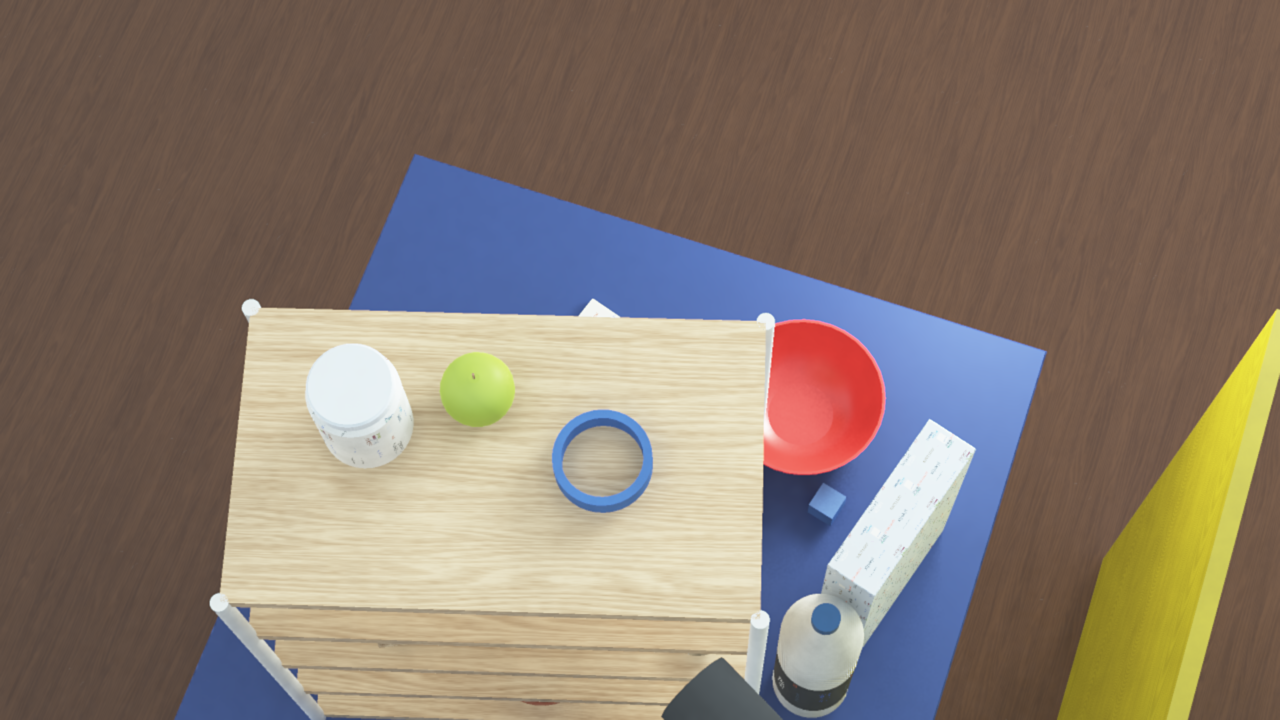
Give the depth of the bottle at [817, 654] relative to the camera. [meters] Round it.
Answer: It's about 2.2m away.
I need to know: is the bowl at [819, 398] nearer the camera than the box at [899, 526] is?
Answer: no
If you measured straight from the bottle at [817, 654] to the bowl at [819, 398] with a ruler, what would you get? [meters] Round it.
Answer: I'd say 0.5m.
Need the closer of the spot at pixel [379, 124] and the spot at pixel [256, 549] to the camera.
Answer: Pretty sure it's the spot at pixel [256, 549].
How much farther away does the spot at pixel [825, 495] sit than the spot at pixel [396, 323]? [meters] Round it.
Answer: By about 0.5m.
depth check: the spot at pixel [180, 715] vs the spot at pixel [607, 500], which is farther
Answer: Farther: the spot at pixel [180, 715]
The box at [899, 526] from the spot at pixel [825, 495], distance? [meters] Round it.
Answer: Somewhere around 0.3m.
